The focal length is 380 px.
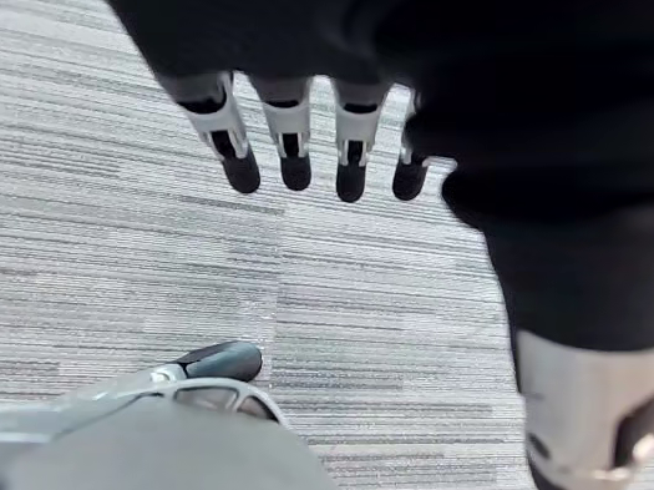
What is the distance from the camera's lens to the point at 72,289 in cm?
55.3

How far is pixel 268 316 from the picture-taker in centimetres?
58.7

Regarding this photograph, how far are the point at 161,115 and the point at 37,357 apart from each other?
39.5cm

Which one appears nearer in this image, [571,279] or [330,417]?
[571,279]

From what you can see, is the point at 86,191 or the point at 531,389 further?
the point at 86,191

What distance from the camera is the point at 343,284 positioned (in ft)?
2.031

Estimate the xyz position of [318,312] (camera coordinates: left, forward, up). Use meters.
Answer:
(0.014, 0.602, -0.109)

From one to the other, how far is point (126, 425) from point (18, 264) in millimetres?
511

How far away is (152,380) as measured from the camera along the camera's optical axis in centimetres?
46.2

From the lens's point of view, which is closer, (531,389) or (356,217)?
(531,389)

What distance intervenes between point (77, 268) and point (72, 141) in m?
0.194

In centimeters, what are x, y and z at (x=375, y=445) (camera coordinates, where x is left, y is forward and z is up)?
(-7.8, 58.2, -31.9)

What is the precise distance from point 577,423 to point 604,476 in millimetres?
15

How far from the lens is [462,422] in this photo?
62.0 cm

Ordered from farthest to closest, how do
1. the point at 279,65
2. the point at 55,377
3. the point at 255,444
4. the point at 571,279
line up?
the point at 55,377 → the point at 255,444 → the point at 279,65 → the point at 571,279

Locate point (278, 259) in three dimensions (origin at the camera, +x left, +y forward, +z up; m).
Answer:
(0.077, 0.609, -0.024)

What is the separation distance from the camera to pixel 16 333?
1.739ft

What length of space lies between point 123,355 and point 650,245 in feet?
2.032

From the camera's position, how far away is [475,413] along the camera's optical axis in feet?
2.060

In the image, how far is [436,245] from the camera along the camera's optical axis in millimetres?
667

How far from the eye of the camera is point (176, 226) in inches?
23.38

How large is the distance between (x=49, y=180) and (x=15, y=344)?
0.773ft

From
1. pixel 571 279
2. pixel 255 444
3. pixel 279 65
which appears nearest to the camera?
pixel 571 279
